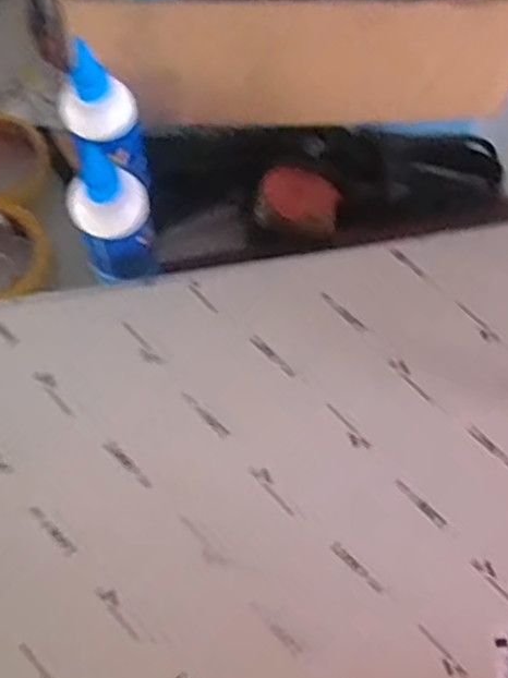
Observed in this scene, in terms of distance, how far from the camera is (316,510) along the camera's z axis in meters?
0.514

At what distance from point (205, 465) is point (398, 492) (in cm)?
13.1

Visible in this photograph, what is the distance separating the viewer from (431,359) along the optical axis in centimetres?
56.1

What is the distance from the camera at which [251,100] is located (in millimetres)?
644

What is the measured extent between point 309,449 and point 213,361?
0.093 m

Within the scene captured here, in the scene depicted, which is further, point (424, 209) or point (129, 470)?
point (424, 209)

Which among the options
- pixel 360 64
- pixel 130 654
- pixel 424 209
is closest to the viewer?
pixel 130 654

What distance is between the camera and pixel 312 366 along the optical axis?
555 mm

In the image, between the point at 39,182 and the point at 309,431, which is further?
the point at 39,182

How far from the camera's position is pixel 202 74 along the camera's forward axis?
2.042ft

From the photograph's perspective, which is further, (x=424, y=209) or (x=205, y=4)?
(x=424, y=209)

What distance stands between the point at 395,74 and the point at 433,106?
2.03 inches

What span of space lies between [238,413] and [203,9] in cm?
30.0

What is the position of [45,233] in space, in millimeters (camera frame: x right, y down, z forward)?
(-189, -95, 700)

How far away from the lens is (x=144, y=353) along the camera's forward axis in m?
0.554

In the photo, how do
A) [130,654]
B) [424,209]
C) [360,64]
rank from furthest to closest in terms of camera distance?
[424,209]
[360,64]
[130,654]

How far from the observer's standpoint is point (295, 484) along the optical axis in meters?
0.521

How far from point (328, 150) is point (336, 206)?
5.6cm

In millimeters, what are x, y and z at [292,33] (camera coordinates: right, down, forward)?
(29, -231, 587)

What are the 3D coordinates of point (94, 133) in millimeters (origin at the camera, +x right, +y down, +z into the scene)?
(-123, -158, 596)

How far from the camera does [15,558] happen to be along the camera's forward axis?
1.645ft

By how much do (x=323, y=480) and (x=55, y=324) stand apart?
220mm

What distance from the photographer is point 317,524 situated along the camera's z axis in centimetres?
51.1
